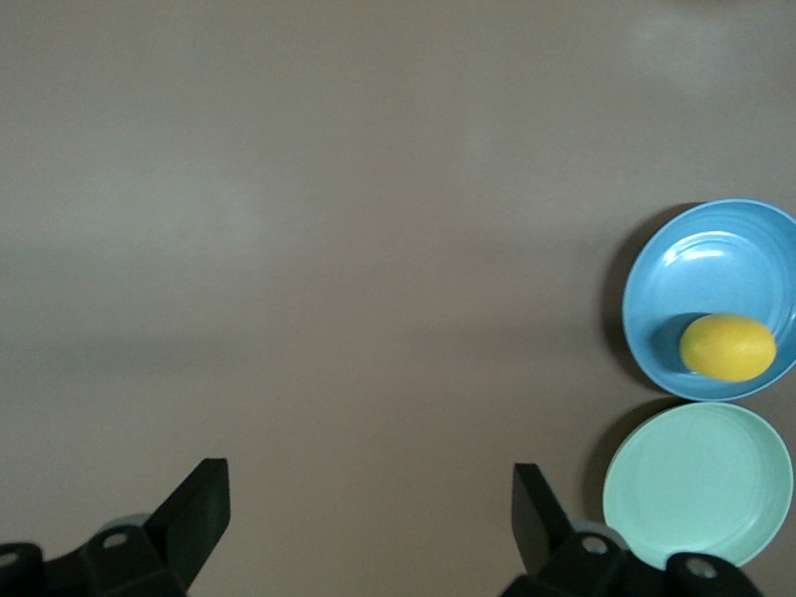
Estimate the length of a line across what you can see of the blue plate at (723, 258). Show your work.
Physical span ≈ 19.5 cm
Edge pixels: (709, 203), (709, 399)
Span in the image = 399 - 203 = 196 px
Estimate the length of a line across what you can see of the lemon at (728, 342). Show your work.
Physical span ≈ 6.0 cm
Edge pixels: (728, 315), (728, 381)
Span in the image = 381 - 315 = 66 px
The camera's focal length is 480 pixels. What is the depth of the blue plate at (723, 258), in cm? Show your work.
Distance = focal length · physical span / span in the image = 480 · 19.5 / 196 = 47.8 cm
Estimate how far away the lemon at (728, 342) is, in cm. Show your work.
Distance = focal length · physical span / span in the image = 480 · 6.0 / 66 = 43.6 cm
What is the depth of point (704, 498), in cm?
50.8
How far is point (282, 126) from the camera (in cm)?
44.2
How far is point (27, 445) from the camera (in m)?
0.482
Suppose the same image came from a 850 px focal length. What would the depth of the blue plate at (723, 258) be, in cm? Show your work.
Distance = focal length · physical span / span in the image = 850 · 19.5 / 196 = 84.6 cm
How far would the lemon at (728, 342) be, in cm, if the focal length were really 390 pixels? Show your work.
Distance = focal length · physical span / span in the image = 390 · 6.0 / 66 = 35.5 cm
